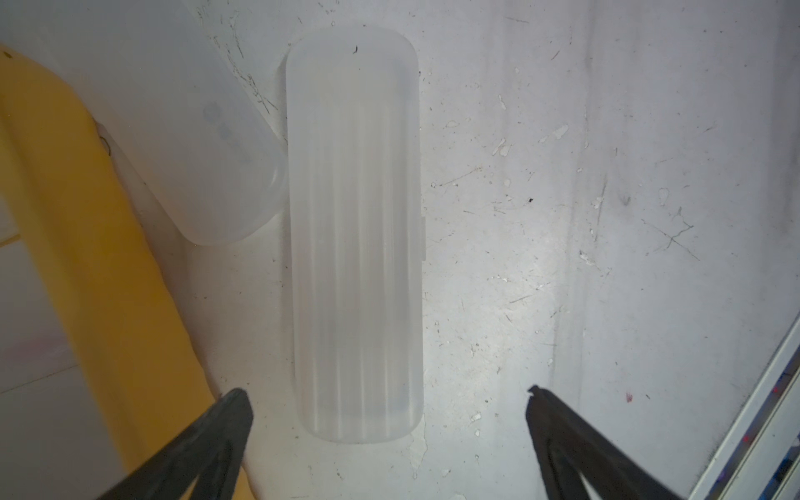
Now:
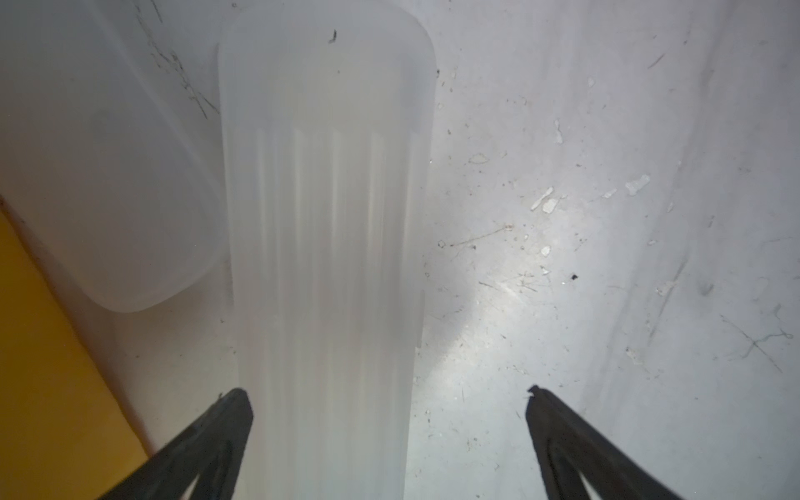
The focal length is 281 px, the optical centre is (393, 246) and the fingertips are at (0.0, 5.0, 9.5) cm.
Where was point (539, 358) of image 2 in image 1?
[516, 267]
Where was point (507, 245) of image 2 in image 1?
[479, 181]
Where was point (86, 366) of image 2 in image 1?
[169, 303]
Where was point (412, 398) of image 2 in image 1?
[423, 312]
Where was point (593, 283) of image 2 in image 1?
[545, 204]
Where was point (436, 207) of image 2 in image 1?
[427, 159]
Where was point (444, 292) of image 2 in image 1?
[439, 221]
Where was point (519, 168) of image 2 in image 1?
[480, 127]
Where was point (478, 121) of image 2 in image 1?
[448, 100]
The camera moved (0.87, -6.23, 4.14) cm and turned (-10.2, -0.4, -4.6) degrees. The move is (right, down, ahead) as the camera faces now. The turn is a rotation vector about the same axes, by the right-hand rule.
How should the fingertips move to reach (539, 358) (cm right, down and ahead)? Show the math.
In image 1: (516, 267)
Lens distortion: small
Corrected for the turn = (516, 267) rotated by (10.2, 0.4, 4.6) degrees = (518, 227)
Shift in y = 227 - 358 = -131 px
Pixels from centre = 227 - 246 = -19 px
Depth = (focal length * move down - pixels from centre * move ahead) / shift = (281 * (-6.23) - (-19) * 4.14) / (-131) = (-1750.63 - (-78.66)) / (-131) = -1671.97 / (-131) = 12.8 cm
Right of the camera: about 6.7 cm
Down from the camera: about 4.8 cm
From the fingertips = (right, down, depth) - fingertips = (6.7, 4.8, 12.8) - (0.0, 5.0, 9.5) = (6.7, -0.2, 3.3) cm
Between the fingers? no
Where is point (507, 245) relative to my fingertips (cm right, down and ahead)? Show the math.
In image 1: (479, 181)
Lens distortion: small
Corrected for the turn = (479, 181) rotated by (10.2, 0.4, 4.6) degrees = (494, 133)
Shift in y = 133 - 245 = -112 px
Pixels from centre = 133 - 246 = -113 px
Depth = (focal length * move down - pixels from centre * move ahead) / shift = (281 * (-6.23) - (-113) * 4.14) / (-112) = (-1750.63 - (-467.82)) / (-112) = -1282.81 / (-112) = 11.5 cm
Right of the camera = (x - centre x) * depth / focal length = (507 - 393) * 11.5 / 281 = 4.7 cm
Down from the camera = (y - centre y) * depth / focal length = (245 - 246) * 11.5 / 281 = 0.0 cm
From the fingertips = (right, down, depth) - fingertips = (4.7, 0.0, 11.5) - (0.0, 5.0, 9.5) = (4.7, -5.0, 2.0) cm
Between the fingers? no
